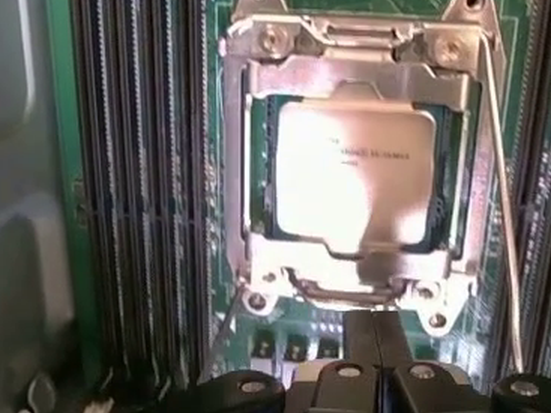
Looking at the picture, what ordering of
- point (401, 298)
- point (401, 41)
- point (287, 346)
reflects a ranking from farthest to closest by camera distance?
1. point (287, 346)
2. point (401, 298)
3. point (401, 41)

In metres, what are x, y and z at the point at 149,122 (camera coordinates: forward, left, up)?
(0.171, 0.036, 0.024)

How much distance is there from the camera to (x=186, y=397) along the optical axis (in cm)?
10.4

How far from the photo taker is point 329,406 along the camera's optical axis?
9.9 centimetres

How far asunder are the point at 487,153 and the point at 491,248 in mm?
28

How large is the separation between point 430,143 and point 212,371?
0.353ft

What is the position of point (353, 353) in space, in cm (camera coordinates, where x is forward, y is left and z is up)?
(12.5, -1.6, -3.1)

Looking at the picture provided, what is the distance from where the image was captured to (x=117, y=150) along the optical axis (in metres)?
0.177

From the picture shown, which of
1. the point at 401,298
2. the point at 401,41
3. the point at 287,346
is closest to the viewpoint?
the point at 401,41

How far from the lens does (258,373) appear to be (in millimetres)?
112

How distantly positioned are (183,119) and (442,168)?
0.073 meters

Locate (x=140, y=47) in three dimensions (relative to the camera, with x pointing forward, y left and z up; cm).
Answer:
(16.5, 3.7, 4.4)

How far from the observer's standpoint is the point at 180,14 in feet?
0.515

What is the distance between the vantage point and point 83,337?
209mm

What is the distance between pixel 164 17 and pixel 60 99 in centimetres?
4.2

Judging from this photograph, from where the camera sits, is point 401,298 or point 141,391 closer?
point 401,298

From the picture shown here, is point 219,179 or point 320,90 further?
point 219,179

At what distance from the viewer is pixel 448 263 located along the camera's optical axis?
0.547ft

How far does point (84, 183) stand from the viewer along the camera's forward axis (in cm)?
18.5

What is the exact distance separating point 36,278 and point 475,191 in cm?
13.6

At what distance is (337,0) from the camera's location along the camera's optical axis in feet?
0.497

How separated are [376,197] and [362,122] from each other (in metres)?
0.021

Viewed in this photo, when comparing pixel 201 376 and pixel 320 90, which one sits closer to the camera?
pixel 320 90
